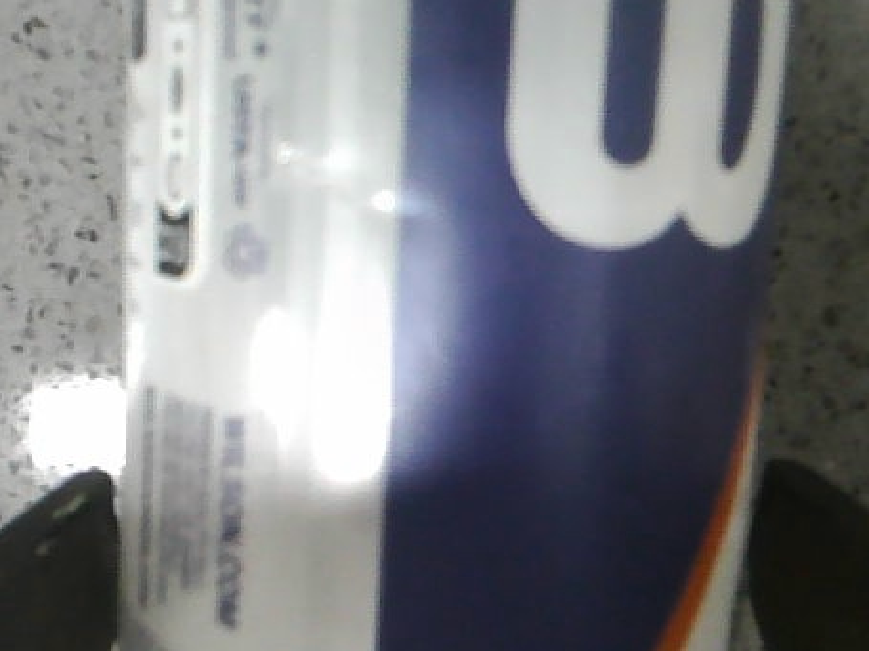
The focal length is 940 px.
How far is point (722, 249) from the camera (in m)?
0.09
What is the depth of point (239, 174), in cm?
8.4
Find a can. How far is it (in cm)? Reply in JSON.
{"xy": [457, 86], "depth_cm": 7.8}
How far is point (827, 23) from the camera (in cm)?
14.5
